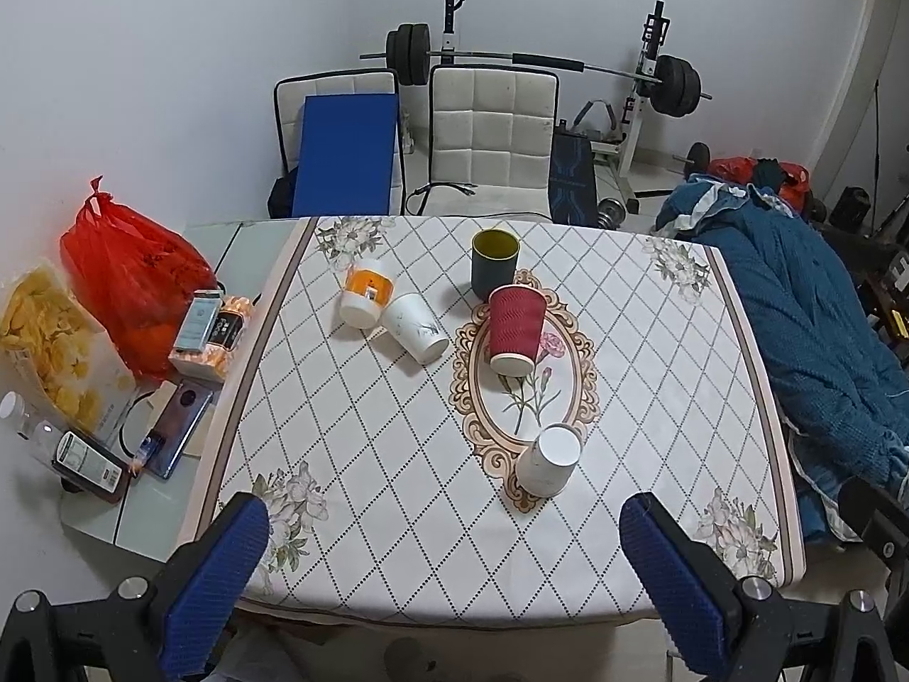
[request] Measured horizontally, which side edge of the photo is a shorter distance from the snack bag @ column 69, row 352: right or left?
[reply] left
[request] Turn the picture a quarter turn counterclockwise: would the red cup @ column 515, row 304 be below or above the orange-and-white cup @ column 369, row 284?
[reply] above
